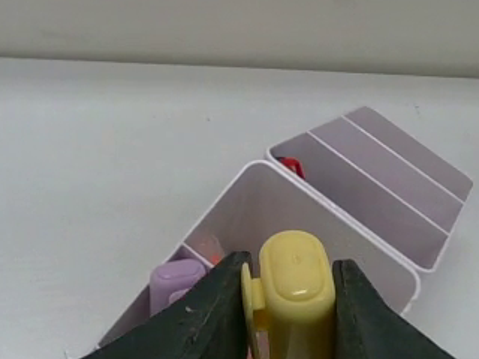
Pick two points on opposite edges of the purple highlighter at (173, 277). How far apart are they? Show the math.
Physical size ≈ 2.3 cm
Opposite edges: (149, 299), (192, 261)
Size in pixels = sqrt((192 - 149)^2 + (299 - 261)^2) = 57 px
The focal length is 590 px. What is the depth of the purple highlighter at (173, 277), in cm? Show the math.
Depth = focal length * physical size / size in pixels = 590 * 2.3 / 57 = 23.8 cm
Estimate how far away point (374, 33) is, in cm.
50.2
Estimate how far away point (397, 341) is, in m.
0.09
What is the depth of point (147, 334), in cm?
9.3
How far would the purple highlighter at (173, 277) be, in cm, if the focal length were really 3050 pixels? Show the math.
Depth = focal length * physical size / size in pixels = 3050 * 2.3 / 57 = 123.1 cm
